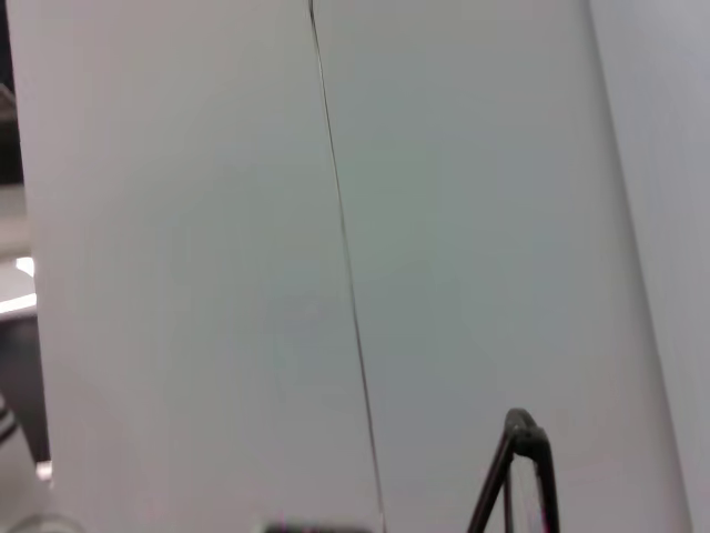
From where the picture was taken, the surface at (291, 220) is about 91.2 centimeters away.
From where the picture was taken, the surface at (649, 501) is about 89.4 centimeters away.
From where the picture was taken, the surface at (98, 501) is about 84.4 centimeters away.
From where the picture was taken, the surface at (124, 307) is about 87.7 centimeters away.
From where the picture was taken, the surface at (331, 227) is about 91.6 centimeters away.
